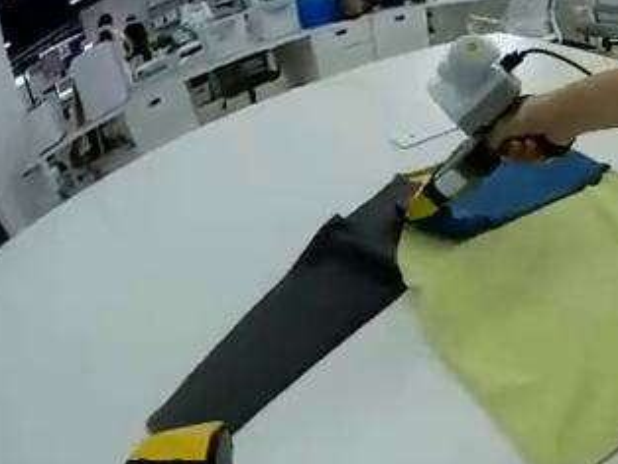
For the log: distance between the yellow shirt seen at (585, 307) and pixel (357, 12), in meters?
2.521 meters.
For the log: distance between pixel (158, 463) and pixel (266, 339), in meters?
0.326 meters.
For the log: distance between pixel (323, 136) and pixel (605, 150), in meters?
0.507 meters.
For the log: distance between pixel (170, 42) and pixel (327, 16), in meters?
3.289 meters.
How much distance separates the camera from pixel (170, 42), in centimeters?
480.5 centimeters.
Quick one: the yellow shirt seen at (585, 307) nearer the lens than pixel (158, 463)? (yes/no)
No.
